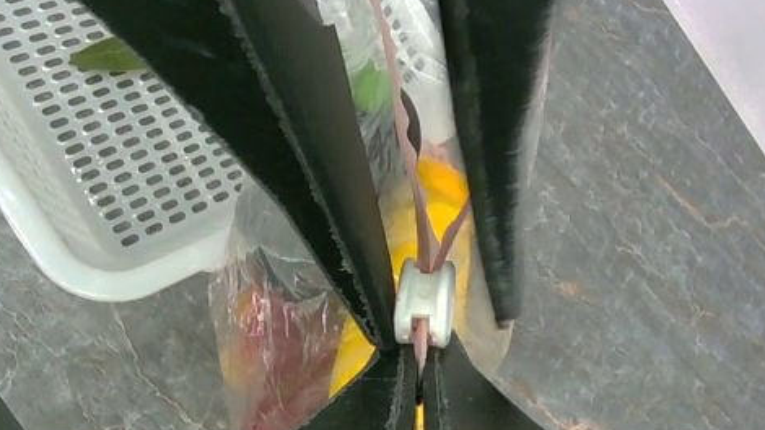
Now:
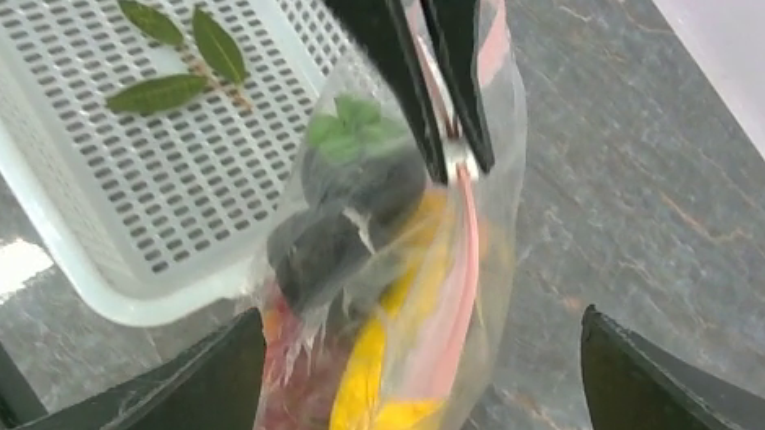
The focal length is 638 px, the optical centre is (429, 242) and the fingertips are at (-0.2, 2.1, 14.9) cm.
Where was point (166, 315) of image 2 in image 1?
[136, 289]
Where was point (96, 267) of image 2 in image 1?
[58, 235]
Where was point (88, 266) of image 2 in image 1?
[49, 233]
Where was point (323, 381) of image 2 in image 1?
[321, 372]
